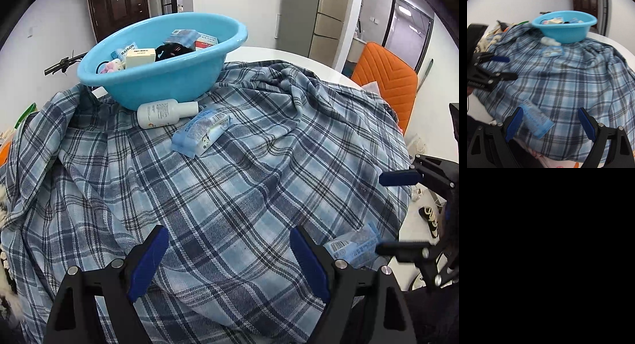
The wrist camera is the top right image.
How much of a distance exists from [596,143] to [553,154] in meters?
0.11

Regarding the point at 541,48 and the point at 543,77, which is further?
the point at 541,48

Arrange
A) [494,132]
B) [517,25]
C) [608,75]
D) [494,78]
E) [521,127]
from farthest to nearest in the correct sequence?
[517,25] > [608,75] > [521,127] > [494,78] > [494,132]

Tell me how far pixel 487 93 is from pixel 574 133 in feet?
0.91

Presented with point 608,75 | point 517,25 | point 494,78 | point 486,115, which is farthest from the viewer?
point 486,115

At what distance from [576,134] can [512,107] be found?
0.15 m

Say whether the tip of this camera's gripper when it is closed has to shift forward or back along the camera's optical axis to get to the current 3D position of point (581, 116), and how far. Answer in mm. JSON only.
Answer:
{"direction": "back", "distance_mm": 31}

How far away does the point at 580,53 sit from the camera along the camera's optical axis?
0.27 metres

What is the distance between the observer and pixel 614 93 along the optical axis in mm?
159

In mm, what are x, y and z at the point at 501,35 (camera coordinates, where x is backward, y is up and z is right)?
(-355, 313, -311)

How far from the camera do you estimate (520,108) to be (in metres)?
0.10

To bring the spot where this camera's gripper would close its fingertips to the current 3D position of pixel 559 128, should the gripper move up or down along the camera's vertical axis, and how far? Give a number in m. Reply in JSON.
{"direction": "down", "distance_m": 0.046}

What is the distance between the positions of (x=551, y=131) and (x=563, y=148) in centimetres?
4.5

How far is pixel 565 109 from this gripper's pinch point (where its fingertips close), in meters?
0.05

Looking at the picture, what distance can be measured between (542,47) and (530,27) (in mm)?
154

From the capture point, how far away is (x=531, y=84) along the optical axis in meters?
0.21

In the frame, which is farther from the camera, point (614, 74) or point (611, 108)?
point (614, 74)

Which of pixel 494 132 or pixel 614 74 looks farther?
pixel 614 74

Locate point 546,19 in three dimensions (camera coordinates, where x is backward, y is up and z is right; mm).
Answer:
(-339, 366, -25)

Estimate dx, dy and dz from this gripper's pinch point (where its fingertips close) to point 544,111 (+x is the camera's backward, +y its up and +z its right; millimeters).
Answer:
(-34, -17, -13)

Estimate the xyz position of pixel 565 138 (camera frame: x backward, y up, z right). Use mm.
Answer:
(-124, -103, 29)

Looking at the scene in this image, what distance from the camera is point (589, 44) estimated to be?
0.818 feet

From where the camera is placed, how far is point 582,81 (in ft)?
0.65

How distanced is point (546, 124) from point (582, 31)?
0.33m

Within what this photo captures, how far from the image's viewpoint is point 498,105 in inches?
6.20

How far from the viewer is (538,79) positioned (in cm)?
21.5

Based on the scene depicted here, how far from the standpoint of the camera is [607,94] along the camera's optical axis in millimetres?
142
